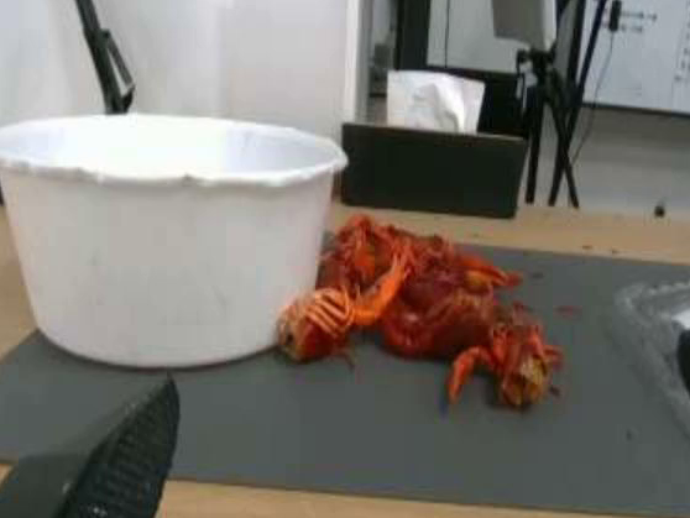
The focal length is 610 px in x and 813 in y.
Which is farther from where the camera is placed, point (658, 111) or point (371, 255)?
point (658, 111)

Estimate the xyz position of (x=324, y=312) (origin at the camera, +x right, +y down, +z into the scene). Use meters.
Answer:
(-0.012, 0.025, 0.371)

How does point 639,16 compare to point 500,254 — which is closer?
point 500,254

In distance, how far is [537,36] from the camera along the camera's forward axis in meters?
1.351

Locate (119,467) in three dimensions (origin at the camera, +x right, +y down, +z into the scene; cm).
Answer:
(-3.5, 2.5, 9.5)

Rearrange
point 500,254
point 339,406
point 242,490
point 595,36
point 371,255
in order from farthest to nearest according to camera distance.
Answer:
point 595,36 → point 500,254 → point 371,255 → point 339,406 → point 242,490

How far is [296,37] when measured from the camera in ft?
2.620

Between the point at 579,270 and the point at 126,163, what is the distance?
42.0 centimetres

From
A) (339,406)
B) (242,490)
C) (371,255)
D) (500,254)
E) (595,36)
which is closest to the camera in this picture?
(242,490)

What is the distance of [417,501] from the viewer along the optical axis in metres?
0.260

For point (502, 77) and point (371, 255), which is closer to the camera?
point (371, 255)

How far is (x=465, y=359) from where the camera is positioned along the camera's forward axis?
0.354 metres

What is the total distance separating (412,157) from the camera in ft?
2.445

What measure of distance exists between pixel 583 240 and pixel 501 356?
1.249 feet

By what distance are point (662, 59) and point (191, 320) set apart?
8.534ft

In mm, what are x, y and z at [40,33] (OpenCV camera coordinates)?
(-406, -224, 842)

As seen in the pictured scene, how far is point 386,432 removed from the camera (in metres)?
0.306

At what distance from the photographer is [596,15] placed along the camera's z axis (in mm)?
2375

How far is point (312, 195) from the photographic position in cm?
36.4

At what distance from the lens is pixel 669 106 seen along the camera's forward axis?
2486 millimetres

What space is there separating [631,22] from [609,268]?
216.3 cm

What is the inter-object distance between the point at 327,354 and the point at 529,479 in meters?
0.145

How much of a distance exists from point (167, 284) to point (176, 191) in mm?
42
